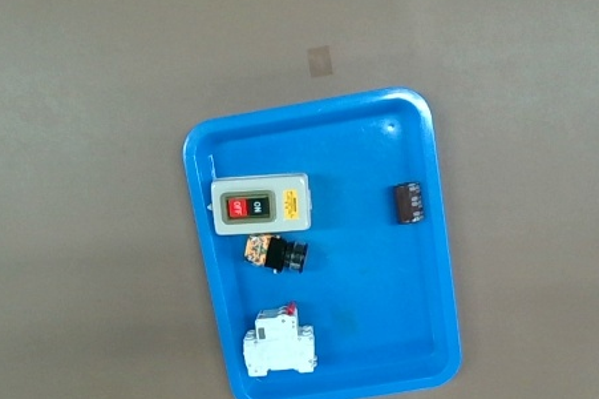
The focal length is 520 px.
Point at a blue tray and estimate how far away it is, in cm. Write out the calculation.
Location: (375, 285)
Edge pixels: (301, 104), (350, 398)
Size in pixels = sqrt((350 - 301)**2 + (398 - 104)**2) = 298 px
True size ~ 32.9 cm
Depth = focal length * true size / size in pixels = 520 * 32.9 / 298 = 57.4 cm
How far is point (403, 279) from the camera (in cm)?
59.1
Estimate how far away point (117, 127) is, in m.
0.568
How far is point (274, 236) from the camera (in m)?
0.565
